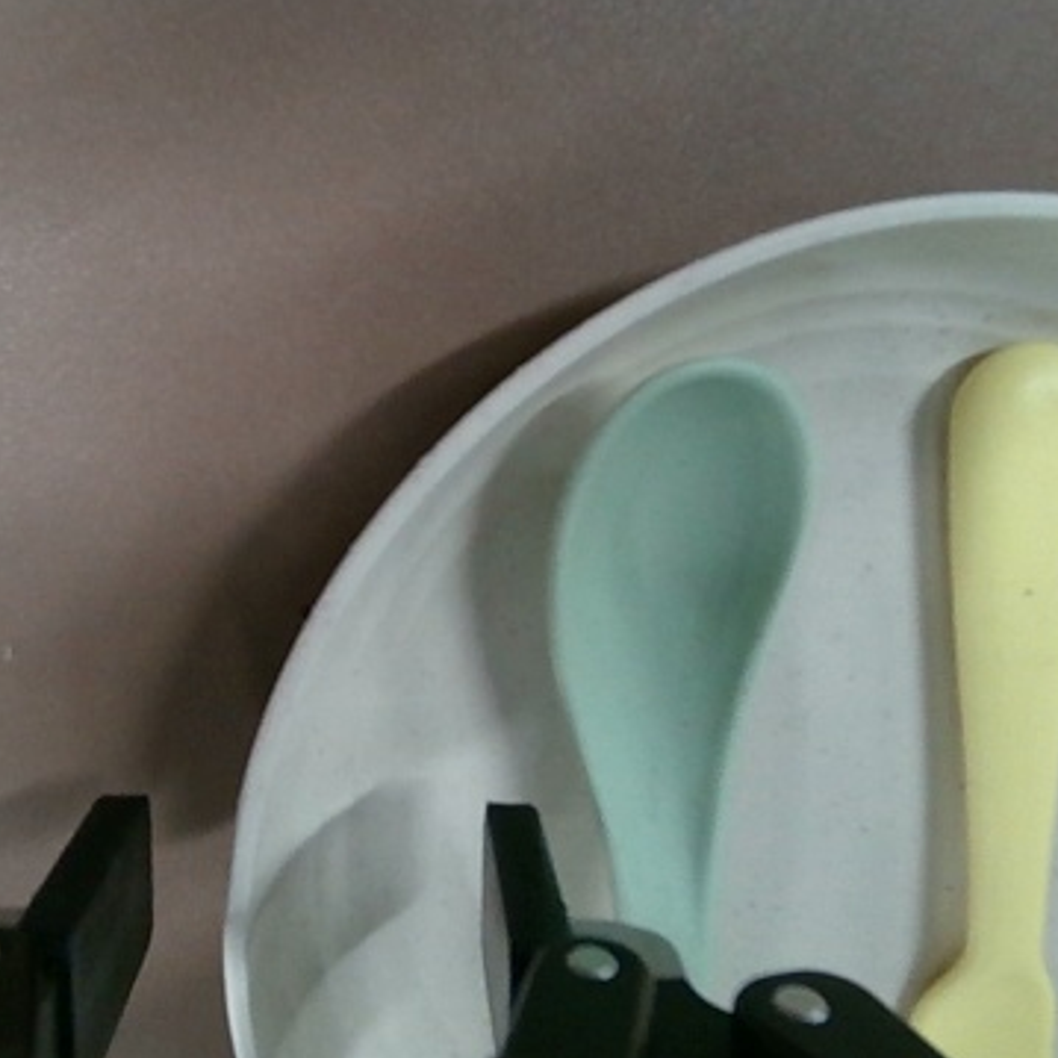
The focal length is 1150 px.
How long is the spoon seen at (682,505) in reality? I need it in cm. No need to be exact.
7 centimetres

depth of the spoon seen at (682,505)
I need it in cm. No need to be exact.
16 centimetres

